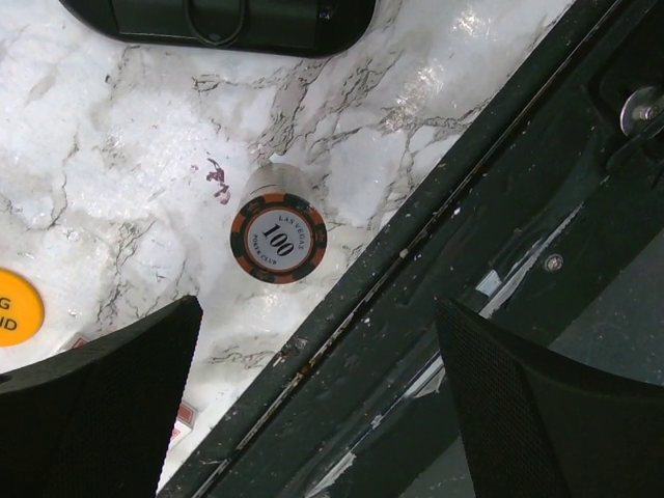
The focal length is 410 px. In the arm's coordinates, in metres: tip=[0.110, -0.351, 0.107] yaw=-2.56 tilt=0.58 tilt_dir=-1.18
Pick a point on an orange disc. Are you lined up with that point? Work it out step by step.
Orange disc: pixel (22, 305)
Going straight down, the gripper lands at: (312, 278)
Offset right in the image ≈ -0.161 m
Offset up in the image ≈ -0.034 m
Image right, in the arm's axes = (cos(yaw), sin(yaw)) = (cos(-2.56), sin(-2.56)) = (-0.836, -0.549)
Image up, in the arm's axes = (-sin(yaw), cos(yaw)) = (0.549, -0.836)
Move = offset right × image right + offset up × image up = -0.161 × (-0.836, -0.549) + (-0.034) × (0.549, -0.836) = (0.116, 0.117) m
Target = tip + move = (0.110, -0.351) + (0.116, 0.117) = (0.226, -0.234) m
Length of the move = √(0.116² + 0.117²) = 0.165 m
Lined up (within 0.02 m)? 0.165 ≥ 0.02, so no
